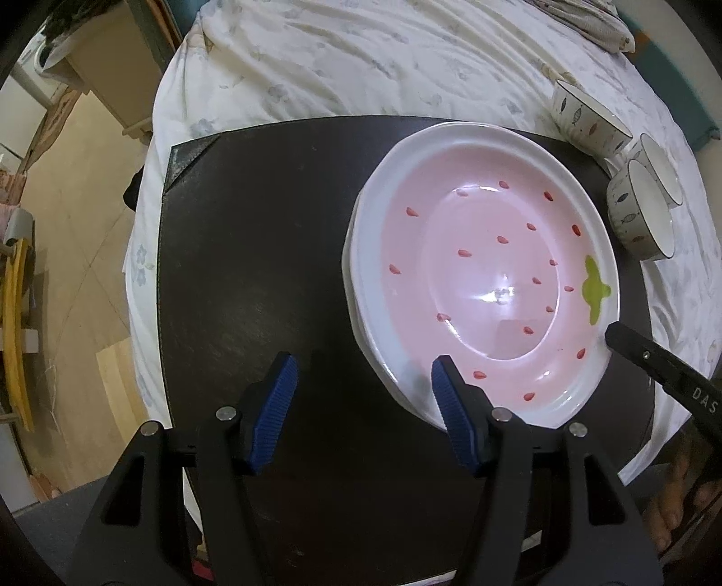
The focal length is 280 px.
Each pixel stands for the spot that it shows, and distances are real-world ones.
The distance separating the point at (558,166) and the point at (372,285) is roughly 165 mm.
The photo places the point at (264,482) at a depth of 139 mm.
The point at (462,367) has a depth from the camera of 141 mm.
